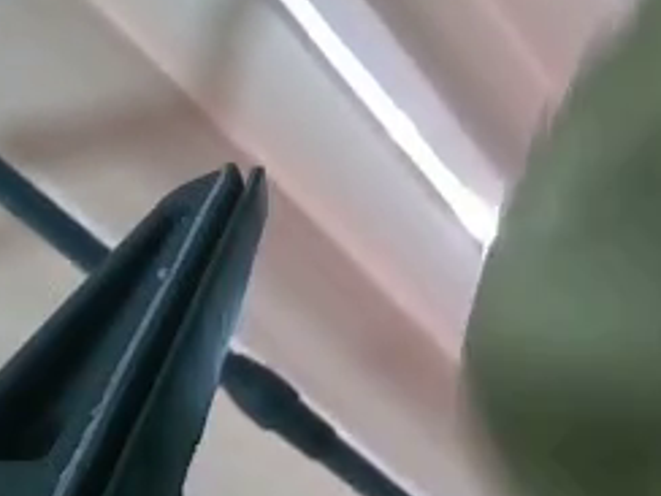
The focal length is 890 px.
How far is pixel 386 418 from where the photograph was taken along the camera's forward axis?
0.875 meters

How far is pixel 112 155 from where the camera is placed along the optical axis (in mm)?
689

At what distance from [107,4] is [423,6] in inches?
8.63

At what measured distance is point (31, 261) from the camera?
0.755 m

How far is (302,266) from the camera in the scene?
786 mm

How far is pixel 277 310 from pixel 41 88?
0.854ft

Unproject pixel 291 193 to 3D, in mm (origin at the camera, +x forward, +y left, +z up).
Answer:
(767, 32, 46)

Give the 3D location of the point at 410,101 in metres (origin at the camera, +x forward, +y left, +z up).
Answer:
(0.630, -0.056, 0.104)

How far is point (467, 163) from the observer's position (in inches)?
26.09

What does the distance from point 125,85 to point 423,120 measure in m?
0.217

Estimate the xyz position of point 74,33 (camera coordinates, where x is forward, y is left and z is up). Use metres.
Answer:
(0.651, 0.173, 0.148)

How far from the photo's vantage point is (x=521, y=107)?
69.4 cm

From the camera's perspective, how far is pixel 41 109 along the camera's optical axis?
0.658 m

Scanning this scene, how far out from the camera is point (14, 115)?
2.134 ft

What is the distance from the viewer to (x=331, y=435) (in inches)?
24.49

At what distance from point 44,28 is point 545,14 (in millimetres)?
350

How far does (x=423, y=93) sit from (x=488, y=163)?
0.081 meters
